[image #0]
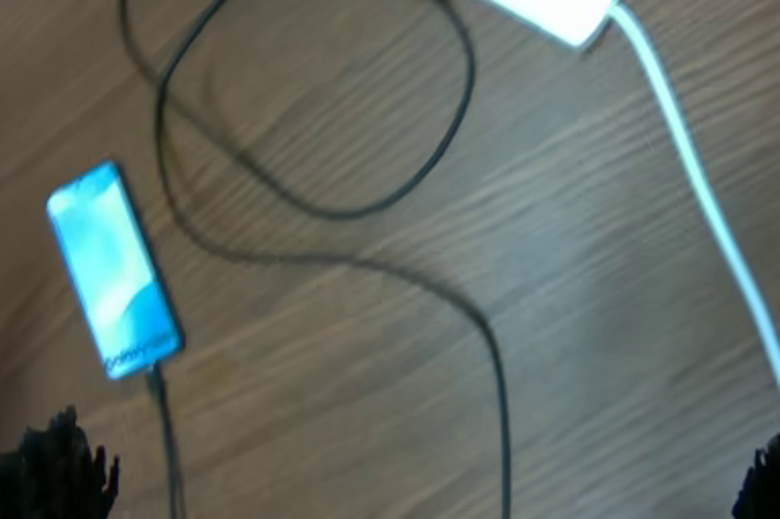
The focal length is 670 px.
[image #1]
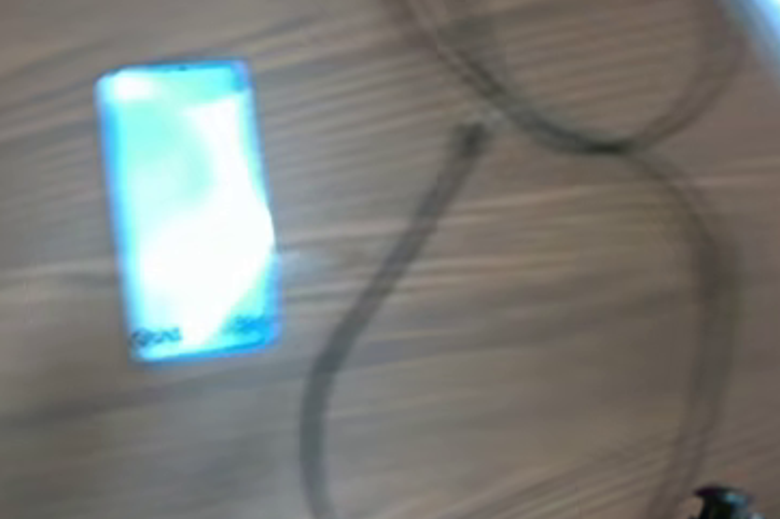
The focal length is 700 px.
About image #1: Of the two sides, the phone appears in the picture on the left.
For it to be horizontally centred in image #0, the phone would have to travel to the right.
